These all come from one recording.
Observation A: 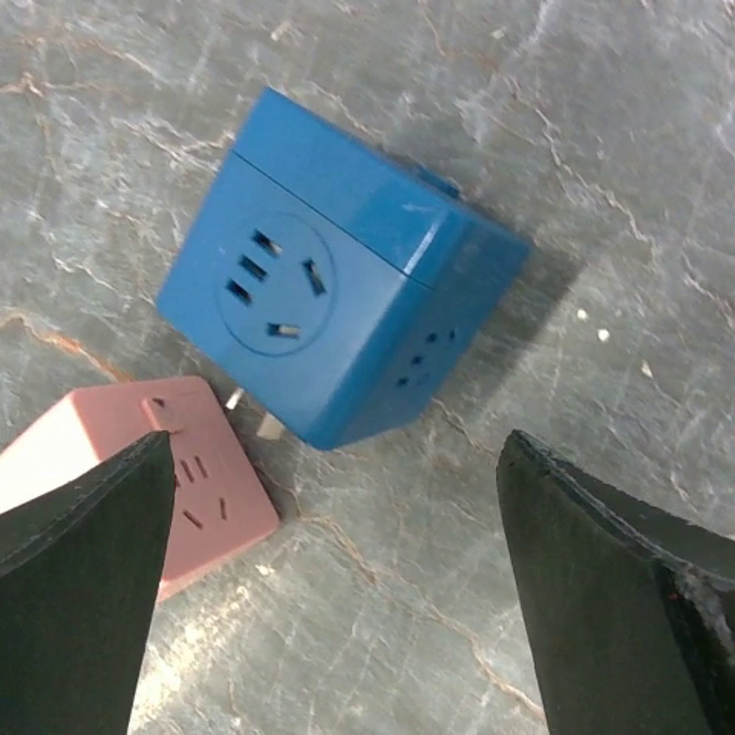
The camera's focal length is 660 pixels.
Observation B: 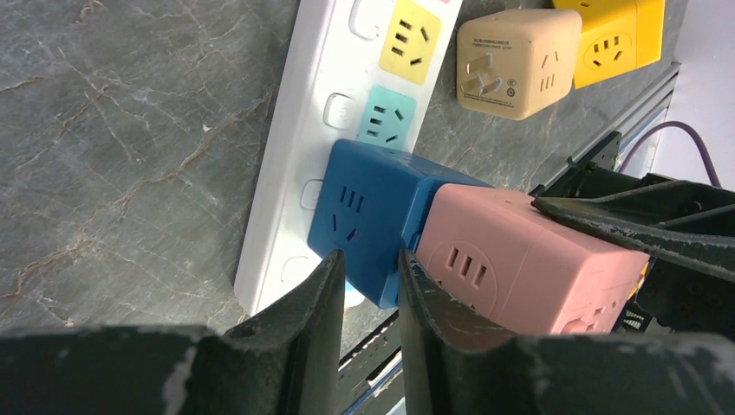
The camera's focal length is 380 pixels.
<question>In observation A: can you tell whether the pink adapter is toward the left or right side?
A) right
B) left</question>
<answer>B) left</answer>
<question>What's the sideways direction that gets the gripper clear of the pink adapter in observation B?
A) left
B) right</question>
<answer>A) left</answer>
